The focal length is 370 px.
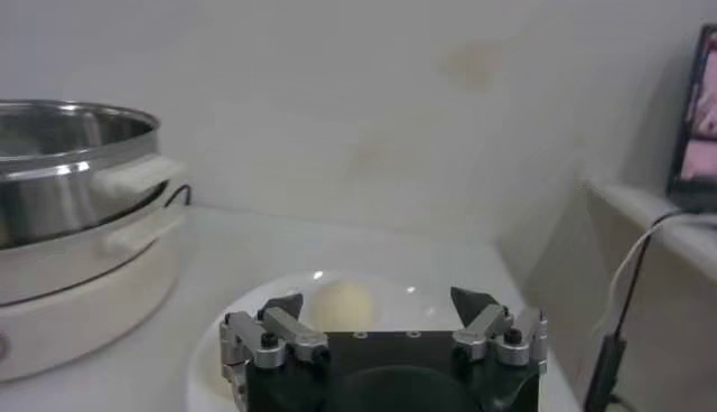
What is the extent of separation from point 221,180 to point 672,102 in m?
0.794

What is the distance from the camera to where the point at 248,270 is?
0.589 metres

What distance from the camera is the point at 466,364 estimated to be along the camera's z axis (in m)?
0.147

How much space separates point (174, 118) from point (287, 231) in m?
0.286

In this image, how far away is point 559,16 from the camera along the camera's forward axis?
566 mm

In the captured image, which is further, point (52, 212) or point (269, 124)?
point (269, 124)

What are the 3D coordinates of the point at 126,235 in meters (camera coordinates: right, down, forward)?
(-0.249, 0.024, 0.388)

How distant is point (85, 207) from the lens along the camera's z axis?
34.3 cm

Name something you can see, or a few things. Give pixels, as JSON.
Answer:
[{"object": "baozi", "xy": [342, 305]}]

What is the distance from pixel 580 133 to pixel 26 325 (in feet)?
2.586

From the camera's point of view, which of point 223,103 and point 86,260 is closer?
point 86,260

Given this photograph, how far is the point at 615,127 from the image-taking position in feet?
2.043

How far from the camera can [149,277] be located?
0.442 m

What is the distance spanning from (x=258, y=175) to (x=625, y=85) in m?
0.646

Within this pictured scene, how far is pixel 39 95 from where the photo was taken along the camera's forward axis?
25.81 inches

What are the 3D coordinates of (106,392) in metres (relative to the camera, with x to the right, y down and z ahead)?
(-0.253, 0.179, 0.363)

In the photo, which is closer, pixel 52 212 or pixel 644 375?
pixel 52 212

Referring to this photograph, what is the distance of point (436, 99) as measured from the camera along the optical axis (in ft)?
2.032
